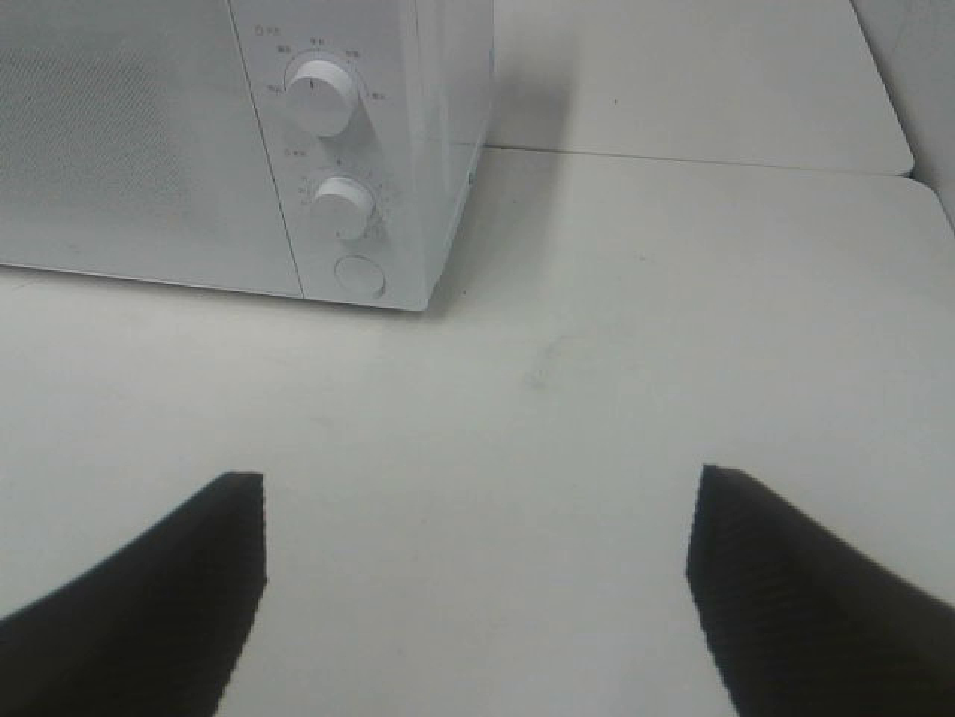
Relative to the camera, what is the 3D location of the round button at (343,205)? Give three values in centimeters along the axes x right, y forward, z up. (-8.2, 45.5, 7.6)
